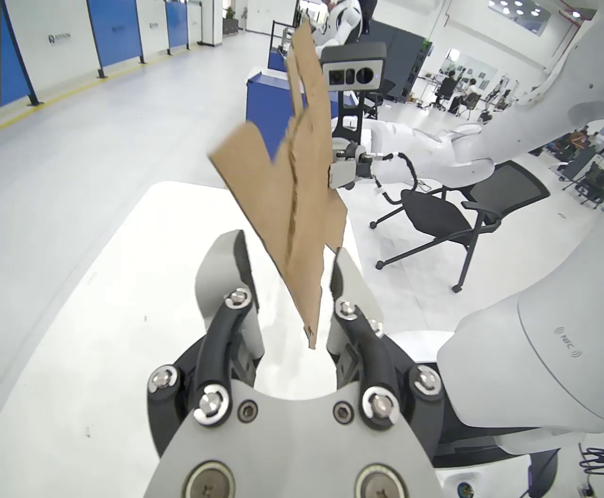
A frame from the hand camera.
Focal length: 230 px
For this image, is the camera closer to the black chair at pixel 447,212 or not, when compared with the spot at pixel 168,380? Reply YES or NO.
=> NO
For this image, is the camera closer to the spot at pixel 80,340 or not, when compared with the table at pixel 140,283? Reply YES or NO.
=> YES
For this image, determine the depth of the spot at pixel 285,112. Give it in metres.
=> 1.279
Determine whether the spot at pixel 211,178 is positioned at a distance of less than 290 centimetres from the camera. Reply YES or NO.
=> YES
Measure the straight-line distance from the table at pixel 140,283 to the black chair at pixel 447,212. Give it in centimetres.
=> 166.8
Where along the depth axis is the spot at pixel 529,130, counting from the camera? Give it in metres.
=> 0.315
